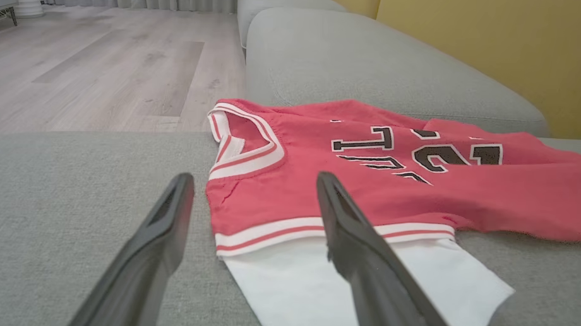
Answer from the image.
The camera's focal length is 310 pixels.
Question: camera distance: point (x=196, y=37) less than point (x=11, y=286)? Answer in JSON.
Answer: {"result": false}

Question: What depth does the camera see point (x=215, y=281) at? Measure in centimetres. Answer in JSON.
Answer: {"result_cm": 18}

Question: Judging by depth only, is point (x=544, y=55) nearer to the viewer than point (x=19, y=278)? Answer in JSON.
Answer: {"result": false}

